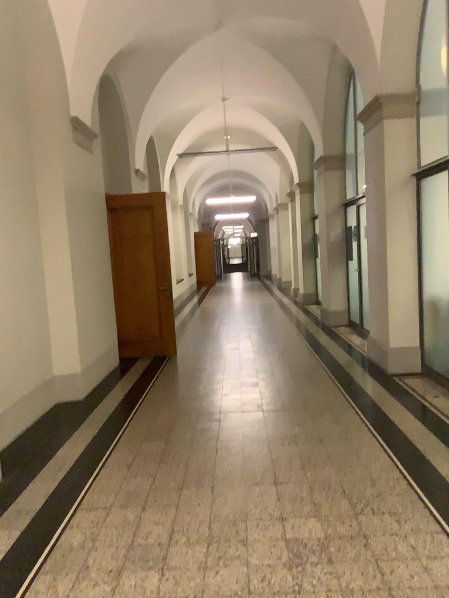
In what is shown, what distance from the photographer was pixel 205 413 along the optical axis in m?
4.53

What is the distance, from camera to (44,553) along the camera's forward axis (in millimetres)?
2537

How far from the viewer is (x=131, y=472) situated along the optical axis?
3.43 meters

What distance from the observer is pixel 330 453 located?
3564 millimetres

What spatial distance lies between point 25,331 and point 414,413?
3.50m

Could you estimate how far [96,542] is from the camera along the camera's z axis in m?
2.62

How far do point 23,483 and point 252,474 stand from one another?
1540 mm

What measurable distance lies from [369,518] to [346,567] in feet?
1.53

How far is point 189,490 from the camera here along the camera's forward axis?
10.3 feet

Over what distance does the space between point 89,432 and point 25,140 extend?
2822 millimetres

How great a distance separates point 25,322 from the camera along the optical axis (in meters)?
4.59

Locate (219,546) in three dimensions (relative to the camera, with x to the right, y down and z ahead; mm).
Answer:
(-28, 1262, 2518)

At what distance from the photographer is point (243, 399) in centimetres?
486

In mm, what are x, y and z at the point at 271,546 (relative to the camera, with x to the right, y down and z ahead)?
(230, 1250, 2494)

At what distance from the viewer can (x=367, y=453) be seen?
3.54m

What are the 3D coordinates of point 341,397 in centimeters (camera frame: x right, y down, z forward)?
(112, 97, 481)
